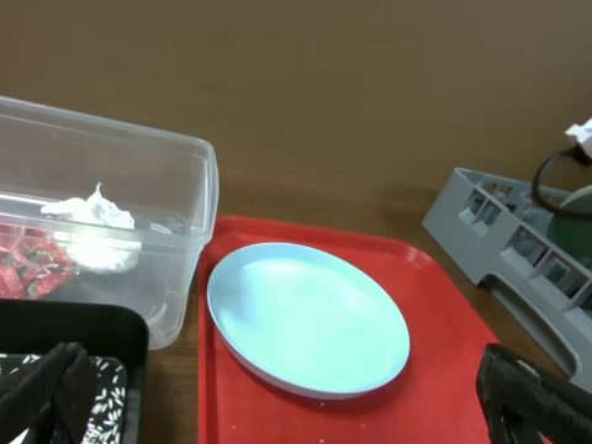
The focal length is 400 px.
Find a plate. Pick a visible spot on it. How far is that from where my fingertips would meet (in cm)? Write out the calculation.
Where the fingertips would meet: pixel (283, 364), depth ≈ 9.5 cm
Plate: pixel (308, 320), depth ≈ 36.9 cm
Forward = object depth - fingertip depth = 36.9 - 9.5 = 27.4 cm
Right of the fingertips ≈ 2.1 cm
Down from the fingertips ≈ 5.6 cm
Straight-line distance = sqrt(forward^2 + right^2 + down^2) = sqrt(27.4^2 + 2.1^2 + 5.6^2) = 28.0 cm
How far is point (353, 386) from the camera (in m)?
0.313
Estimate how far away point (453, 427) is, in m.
0.311
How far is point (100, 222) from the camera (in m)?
0.330
